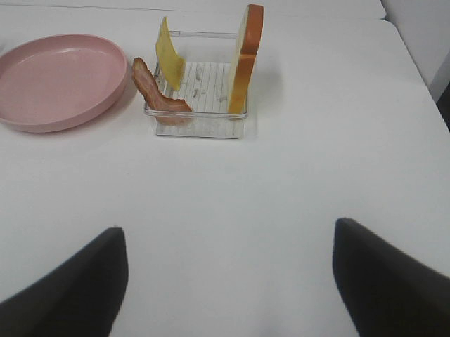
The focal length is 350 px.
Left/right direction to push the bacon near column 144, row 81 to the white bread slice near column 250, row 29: right.
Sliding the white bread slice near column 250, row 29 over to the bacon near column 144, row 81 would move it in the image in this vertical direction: down.
